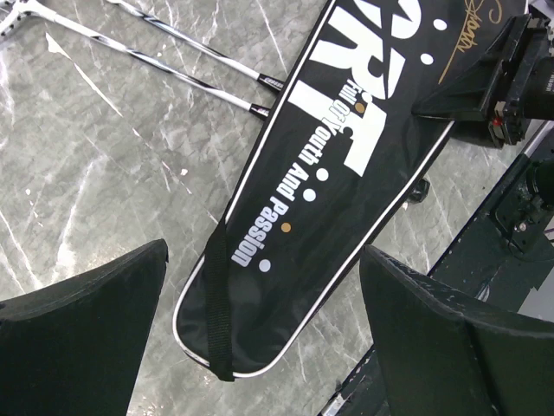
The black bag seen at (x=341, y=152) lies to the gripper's right.
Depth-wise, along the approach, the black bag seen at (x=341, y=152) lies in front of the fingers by 0.174 meters.
